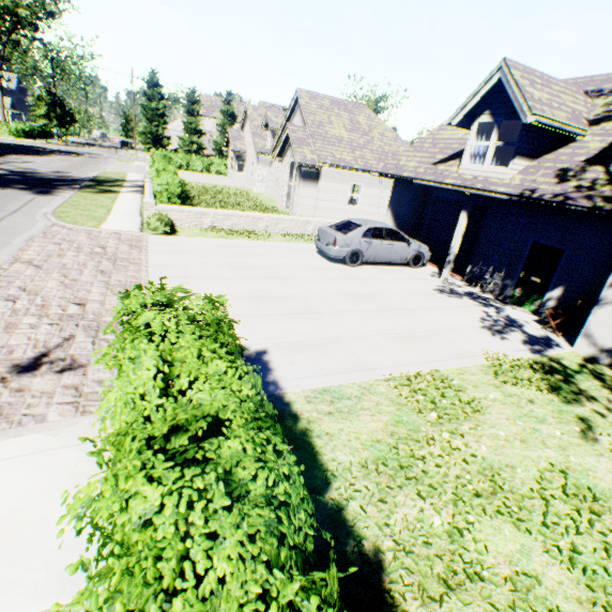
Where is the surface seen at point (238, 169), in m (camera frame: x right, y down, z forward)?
(-8.32, -16.80, 42.67)

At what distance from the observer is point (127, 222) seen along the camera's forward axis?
1407 centimetres

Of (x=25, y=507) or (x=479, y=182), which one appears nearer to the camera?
(x=25, y=507)

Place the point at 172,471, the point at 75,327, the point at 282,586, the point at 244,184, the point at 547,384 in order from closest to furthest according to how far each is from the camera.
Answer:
the point at 282,586
the point at 172,471
the point at 75,327
the point at 547,384
the point at 244,184

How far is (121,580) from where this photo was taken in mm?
1457

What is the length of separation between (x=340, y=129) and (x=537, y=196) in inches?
675

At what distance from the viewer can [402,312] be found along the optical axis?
30.9 ft

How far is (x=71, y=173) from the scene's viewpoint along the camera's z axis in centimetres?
2533

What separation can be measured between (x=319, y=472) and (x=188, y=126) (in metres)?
63.0

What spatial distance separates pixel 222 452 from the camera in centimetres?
222

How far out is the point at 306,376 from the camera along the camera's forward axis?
6.00 meters

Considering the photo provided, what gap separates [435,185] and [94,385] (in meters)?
12.1

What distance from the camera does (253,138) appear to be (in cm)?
3421

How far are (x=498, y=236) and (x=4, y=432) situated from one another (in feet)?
44.6

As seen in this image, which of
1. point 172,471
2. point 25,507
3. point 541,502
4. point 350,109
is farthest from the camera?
point 350,109

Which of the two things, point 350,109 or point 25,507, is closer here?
point 25,507

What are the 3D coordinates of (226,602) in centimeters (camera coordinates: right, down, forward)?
(-34, 129, 148)

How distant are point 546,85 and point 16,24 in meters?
64.2

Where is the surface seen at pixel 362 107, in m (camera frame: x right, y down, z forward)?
(4.23, -14.84, 25.72)

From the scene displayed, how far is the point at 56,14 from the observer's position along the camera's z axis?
49.3 meters

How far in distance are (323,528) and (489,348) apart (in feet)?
20.8

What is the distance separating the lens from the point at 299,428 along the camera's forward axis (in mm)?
4822
